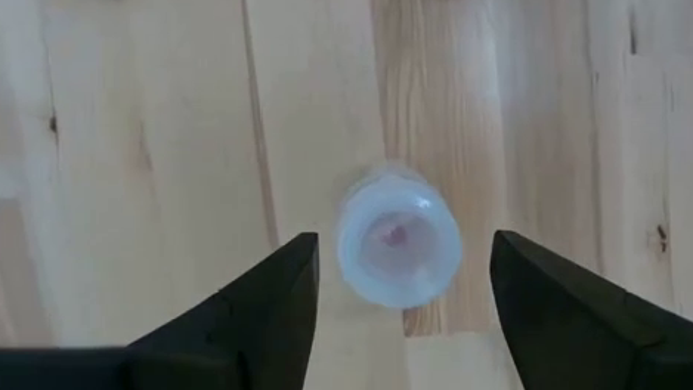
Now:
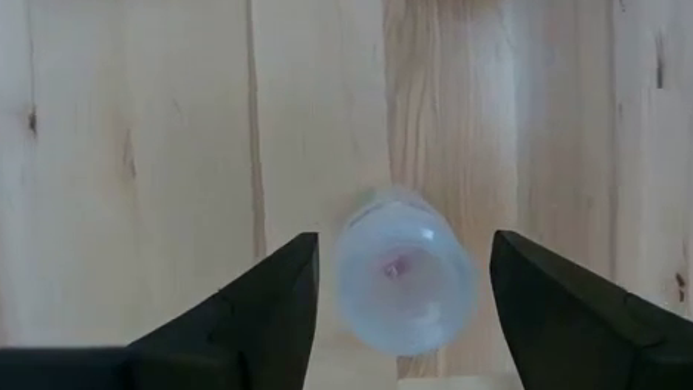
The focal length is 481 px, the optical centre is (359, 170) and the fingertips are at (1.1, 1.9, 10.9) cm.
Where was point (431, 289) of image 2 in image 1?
[428, 251]
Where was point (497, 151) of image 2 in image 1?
[484, 124]
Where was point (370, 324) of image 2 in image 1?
[370, 283]
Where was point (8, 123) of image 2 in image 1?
[31, 126]
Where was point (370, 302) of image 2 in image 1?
[369, 264]
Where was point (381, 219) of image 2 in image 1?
[379, 191]
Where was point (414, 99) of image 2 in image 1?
[403, 79]
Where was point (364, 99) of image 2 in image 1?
[357, 83]
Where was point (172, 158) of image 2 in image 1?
[184, 151]
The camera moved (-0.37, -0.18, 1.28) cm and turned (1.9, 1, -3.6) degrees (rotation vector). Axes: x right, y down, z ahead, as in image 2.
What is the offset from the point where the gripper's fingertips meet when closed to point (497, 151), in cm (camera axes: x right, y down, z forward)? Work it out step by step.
Match in image 1: (484, 124)
Lens distortion: small
Without the rotation = (484, 124) rotated by (-1.9, -1, 3.6) degrees = (477, 148)
Disparity in x = 477 - 497 = -20 px
Pixels from centre = 477 - 359 = 118 px
Depth = (focal length * move right - pixels from centre * move ahead) / disparity = (481 * (-0.37) - 118 * 1.28) / (-20) = (-177.97 - 151.04) / (-20) = -329.01 / (-20) = 16.5 cm
Right of the camera = (x - centre x) * depth / focal length = (497 - 359) * 16.5 / 481 = 4.7 cm
Down from the camera = (y - centre y) * depth / focal length = (151 - 170) * 16.5 / 481 = -0.7 cm
Offset = (right, down, depth) - fingertips = (4.7, -0.7, 16.5) - (1.1, 1.9, 10.9) = (3.6, -2.6, 5.6) cm
Is that point where the fingertips would close? no
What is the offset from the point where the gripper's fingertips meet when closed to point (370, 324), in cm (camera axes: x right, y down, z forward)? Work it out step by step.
Match in image 1: (370, 283)
Lens distortion: small
Without the rotation = (370, 283) rotated by (-1.9, -1, 3.6) degrees = (354, 300)
Disparity in y = 300 - 324 = -24 px
Pixels from centre = 300 - 170 = 130 px
Depth = (focal length * move down - pixels from centre * move ahead) / disparity = (481 * (-0.18) - 130 * 1.28) / (-24) = (-86.58 - 166.4) / (-24) = -252.98 / (-24) = 10.5 cm
Right of the camera = (x - centre x) * depth / focal length = (370 - 359) * 10.5 / 481 = 0.2 cm
Down from the camera = (y - centre y) * depth / focal length = (324 - 170) * 10.5 / 481 = 3.4 cm
Offset = (right, down, depth) - fingertips = (0.2, 3.4, 10.5) - (1.1, 1.9, 10.9) = (-0.9, 1.5, -0.4) cm
Is that point where the fingertips would close? maybe
